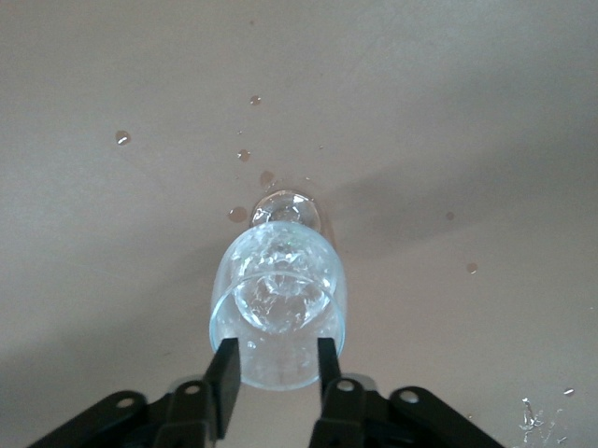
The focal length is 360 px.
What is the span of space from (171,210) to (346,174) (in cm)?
17.4

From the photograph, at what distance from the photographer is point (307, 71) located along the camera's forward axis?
322 mm

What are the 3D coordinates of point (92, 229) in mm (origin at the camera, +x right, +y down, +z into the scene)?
(-209, 4, 360)

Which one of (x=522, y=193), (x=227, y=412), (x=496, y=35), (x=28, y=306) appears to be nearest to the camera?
(x=227, y=412)

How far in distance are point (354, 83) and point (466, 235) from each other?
18.5cm

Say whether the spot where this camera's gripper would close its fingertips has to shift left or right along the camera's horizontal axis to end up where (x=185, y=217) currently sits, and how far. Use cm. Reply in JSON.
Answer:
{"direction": "left", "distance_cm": 10.3}

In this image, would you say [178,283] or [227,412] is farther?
[178,283]

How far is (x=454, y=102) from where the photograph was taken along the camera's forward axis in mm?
328

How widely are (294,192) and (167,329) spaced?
8.02 inches

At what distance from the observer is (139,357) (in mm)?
398

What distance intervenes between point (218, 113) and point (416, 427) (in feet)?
0.991

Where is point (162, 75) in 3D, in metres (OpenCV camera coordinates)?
(-0.125, -0.135, 0.323)

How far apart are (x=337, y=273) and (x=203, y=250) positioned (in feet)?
0.597

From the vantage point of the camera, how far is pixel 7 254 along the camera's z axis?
1.204 feet

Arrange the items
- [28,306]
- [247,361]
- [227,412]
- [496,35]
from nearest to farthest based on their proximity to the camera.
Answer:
[227,412] → [247,361] → [496,35] → [28,306]

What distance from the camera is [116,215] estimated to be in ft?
1.168

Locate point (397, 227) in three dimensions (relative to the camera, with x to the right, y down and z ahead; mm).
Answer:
(96, 2, 359)

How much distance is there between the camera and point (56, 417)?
421 mm

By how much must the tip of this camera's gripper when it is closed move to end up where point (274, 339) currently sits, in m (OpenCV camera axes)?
(-0.003, 0.000, 0.025)

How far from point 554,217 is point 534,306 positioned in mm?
98

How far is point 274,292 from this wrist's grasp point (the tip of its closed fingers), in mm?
45

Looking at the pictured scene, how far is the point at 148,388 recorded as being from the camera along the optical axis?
1.342 feet

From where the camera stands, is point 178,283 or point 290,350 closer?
point 290,350

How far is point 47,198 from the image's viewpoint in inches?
13.85

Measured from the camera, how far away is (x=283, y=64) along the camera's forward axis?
320 mm

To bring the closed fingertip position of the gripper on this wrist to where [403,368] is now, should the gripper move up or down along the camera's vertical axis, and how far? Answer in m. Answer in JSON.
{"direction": "down", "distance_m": 0.100}

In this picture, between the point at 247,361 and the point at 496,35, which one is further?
the point at 496,35
